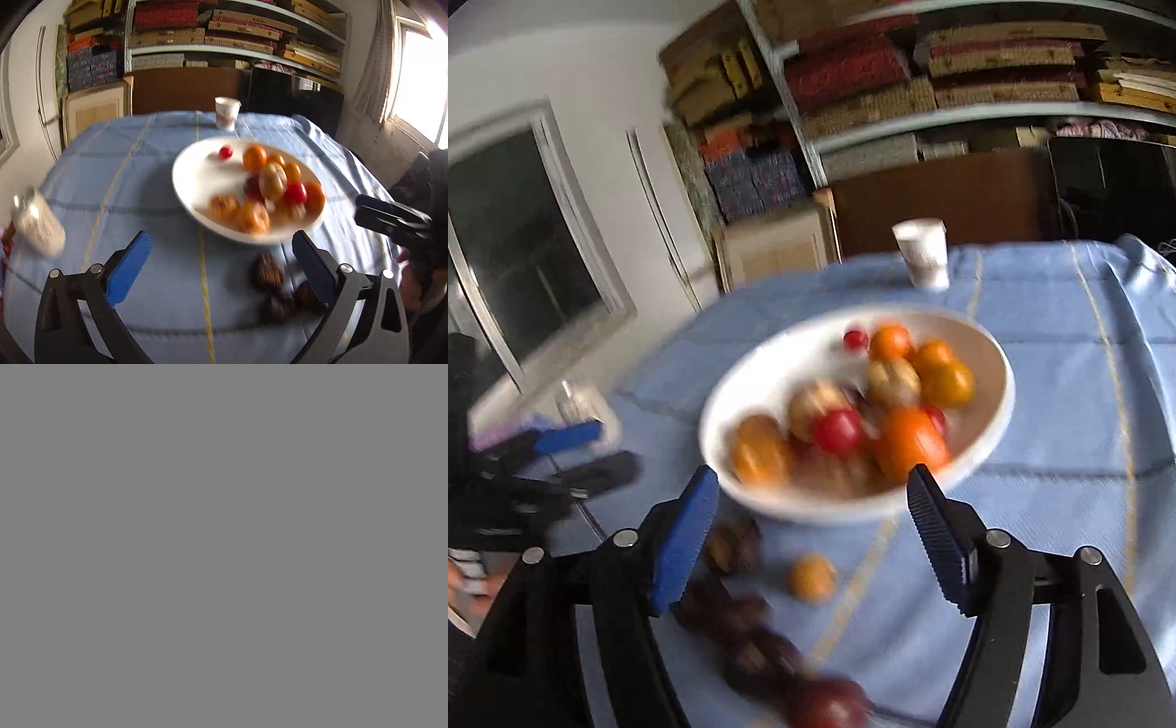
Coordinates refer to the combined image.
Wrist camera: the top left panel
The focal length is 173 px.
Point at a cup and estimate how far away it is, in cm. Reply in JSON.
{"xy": [227, 113], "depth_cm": 45.1}
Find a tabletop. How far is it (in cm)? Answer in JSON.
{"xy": [125, 173], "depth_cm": 29.5}
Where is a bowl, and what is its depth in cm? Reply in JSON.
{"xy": [190, 171], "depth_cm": 29.0}
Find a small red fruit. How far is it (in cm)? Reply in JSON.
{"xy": [225, 152], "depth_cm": 33.8}
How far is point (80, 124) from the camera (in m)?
0.939
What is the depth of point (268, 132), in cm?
51.3
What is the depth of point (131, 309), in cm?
13.0
